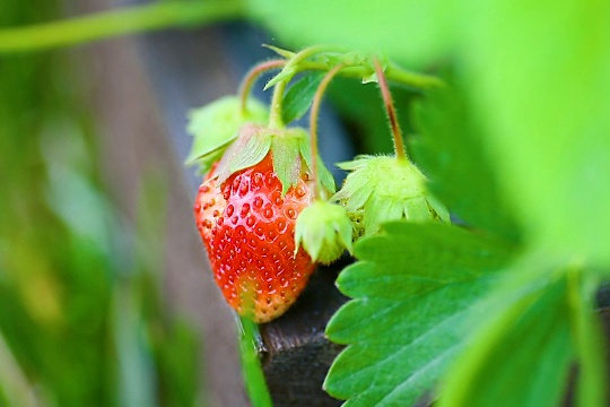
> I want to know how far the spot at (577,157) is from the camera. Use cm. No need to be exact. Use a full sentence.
The spot at (577,157) sits 14 cm from the camera.
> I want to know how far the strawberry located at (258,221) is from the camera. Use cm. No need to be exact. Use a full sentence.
The strawberry located at (258,221) sits 25 cm from the camera.
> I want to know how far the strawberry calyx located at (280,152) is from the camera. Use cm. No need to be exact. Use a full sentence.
The strawberry calyx located at (280,152) sits 25 cm from the camera.
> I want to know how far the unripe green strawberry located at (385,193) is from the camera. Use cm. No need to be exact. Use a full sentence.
The unripe green strawberry located at (385,193) sits 24 cm from the camera.
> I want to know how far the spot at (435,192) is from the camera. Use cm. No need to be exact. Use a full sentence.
The spot at (435,192) sits 24 cm from the camera.
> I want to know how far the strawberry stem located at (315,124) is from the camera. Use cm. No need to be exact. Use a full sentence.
The strawberry stem located at (315,124) sits 24 cm from the camera.
